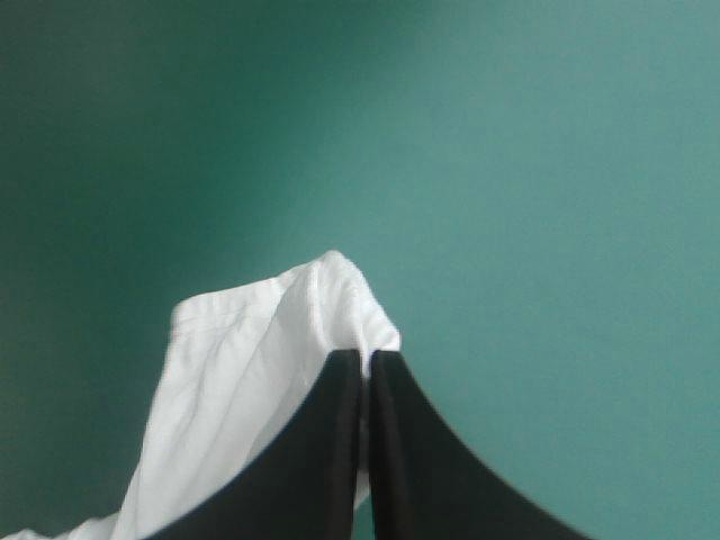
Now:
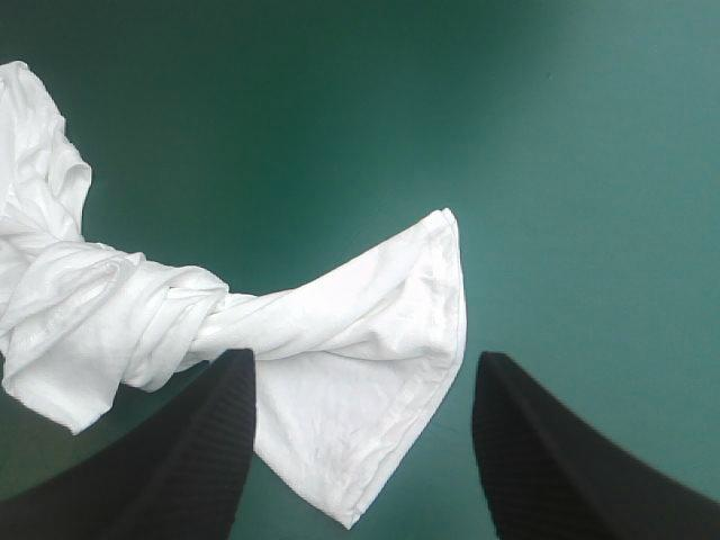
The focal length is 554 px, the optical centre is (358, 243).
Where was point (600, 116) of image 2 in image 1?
[669, 110]
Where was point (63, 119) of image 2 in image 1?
out of view
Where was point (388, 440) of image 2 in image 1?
out of view
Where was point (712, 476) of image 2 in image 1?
out of view
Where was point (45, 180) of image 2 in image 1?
out of view
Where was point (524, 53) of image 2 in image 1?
out of view
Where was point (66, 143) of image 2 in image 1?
out of view
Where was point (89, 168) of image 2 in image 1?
out of view
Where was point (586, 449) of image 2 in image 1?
on the gripper
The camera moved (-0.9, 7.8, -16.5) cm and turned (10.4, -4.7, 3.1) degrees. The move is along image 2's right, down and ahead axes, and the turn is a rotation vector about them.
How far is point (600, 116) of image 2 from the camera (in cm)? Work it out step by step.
Same point in image 1: (669, 110)
Lens distortion: small
With the camera's turn undone = (669, 110) rotated by (-10.4, 4.7, -3.1) degrees = (716, 191)
Shift in x = 716 - 600 = 116 px
Pixels from centre = 716 - 358 = 358 px
Depth = (focal length * move right - pixels from centre * move ahead) / shift = (554 * (-0.9) - 358 * (-16.5)) / 116 = (-498.6 - (-5907)) / 116 = 5408.4 / 116 = 46.6 cm
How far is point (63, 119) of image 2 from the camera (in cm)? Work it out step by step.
Same point in image 1: out of view, so can't triangulate
Depth ~ 50.6 cm
